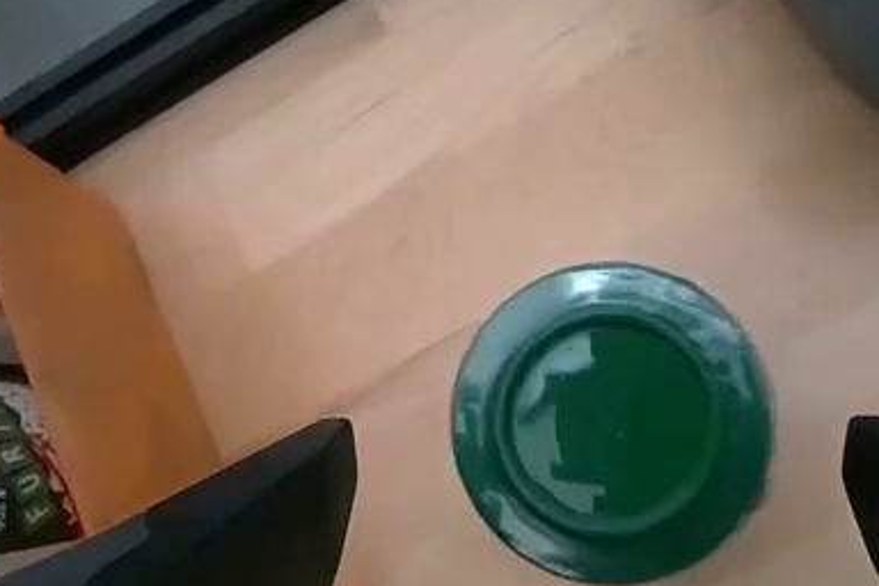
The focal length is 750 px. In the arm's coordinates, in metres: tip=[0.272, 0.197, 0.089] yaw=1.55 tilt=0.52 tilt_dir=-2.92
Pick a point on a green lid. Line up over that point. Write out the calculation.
Green lid: pixel (610, 420)
Going straight down, the gripper lands at: (591, 459)
Gap right in the picture ≈ 0.003 m
Gap up in the picture ≈ 0.005 m
Picture right, in the arm's axes = (cos(yaw), sin(yaw)) = (cos(1.55), sin(1.55)) = (0.021, 1.000)
Picture up, in the arm's axes = (-sin(yaw), cos(yaw)) = (-1.000, 0.021)
Move = gap right × picture right + gap up × picture up = 0.003 × (0.021, 1.000) + 0.005 × (-1.000, 0.021) = (-0.005, 0.003) m
Target = tip + move = (0.272, 0.197) + (-0.005, 0.003) = (0.267, 0.200) m
Length of the move = √((-0.005)² + 0.003²) = 0.006 m
Already lined up (within 0.02 m)? 0.006 < 0.02, so yes
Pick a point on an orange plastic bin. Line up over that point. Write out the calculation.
Orange plastic bin: pixel (62, 346)
Going straight down, the gripper lands at: (591, 459)
Gap right in the picture ≈ -0.131 m
Gap up in the picture ≈ 0.026 m
Picture right, in the arm's axes = (cos(yaw), sin(yaw)) = (cos(1.55), sin(1.55)) = (0.021, 1.000)
Picture up, in the arm's axes = (-sin(yaw), cos(yaw)) = (-1.000, 0.021)
Move = gap right × picture right + gap up × picture up = -0.131 × (0.021, 1.000) + 0.026 × (-1.000, 0.021) = (-0.029, -0.130) m
Target = tip + move = (0.272, 0.197) + (-0.029, -0.130) = (0.243, 0.067) m
Length of the move = √((-0.029)² + (-0.130)²) = 0.133 m
Already lined up (within 0.02 m)? 0.133 ≥ 0.02, so no
